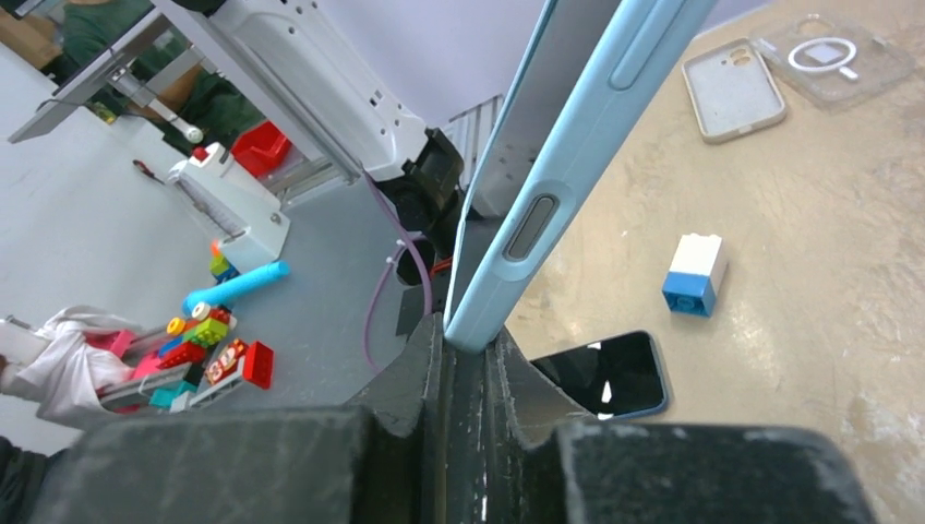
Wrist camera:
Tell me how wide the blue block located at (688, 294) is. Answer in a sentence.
I'd say 4.1 centimeters.
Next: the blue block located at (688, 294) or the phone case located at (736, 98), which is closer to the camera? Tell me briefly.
The blue block, I think.
